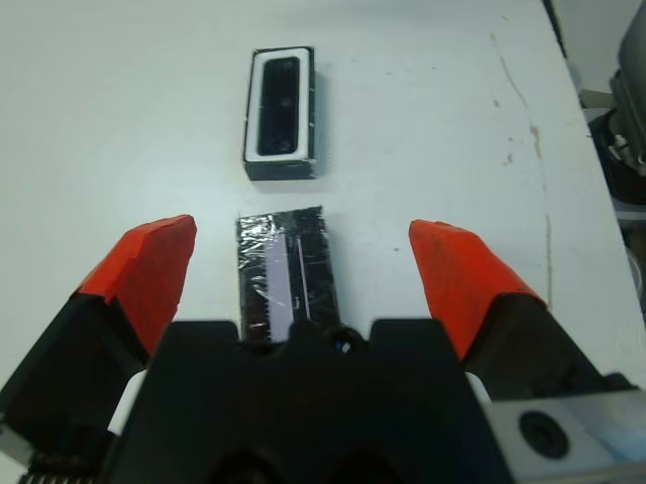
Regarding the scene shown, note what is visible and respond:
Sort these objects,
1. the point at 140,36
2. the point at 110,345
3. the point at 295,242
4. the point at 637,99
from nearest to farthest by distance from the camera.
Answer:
the point at 110,345 → the point at 295,242 → the point at 637,99 → the point at 140,36

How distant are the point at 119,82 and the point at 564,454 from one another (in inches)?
13.77

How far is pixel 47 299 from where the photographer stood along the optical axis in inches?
7.95

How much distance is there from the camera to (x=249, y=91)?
22.9cm

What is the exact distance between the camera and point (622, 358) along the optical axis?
0.165 m

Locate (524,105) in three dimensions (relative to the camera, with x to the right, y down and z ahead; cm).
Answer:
(16.6, -11.1, 22.6)

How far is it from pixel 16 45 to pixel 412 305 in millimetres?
451

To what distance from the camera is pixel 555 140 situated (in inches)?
8.42

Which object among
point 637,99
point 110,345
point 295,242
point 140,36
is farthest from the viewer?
point 140,36

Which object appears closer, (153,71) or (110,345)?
(110,345)

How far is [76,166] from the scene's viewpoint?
0.238 meters

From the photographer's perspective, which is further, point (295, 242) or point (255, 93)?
point (255, 93)

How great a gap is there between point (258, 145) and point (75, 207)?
14.7cm

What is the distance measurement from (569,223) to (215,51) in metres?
0.307

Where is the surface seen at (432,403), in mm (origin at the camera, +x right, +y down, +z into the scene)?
(20, 23, 46)

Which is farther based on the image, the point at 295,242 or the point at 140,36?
the point at 140,36

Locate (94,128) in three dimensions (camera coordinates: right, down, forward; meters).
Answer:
(-0.174, -0.103, 0.249)

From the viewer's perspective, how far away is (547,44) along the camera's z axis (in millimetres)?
244

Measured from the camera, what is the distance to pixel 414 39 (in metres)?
0.257

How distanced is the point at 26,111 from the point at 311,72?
10.02 inches

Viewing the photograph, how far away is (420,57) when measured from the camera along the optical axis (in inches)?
9.81

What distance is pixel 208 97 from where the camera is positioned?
0.828 ft

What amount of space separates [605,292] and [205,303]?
245 millimetres
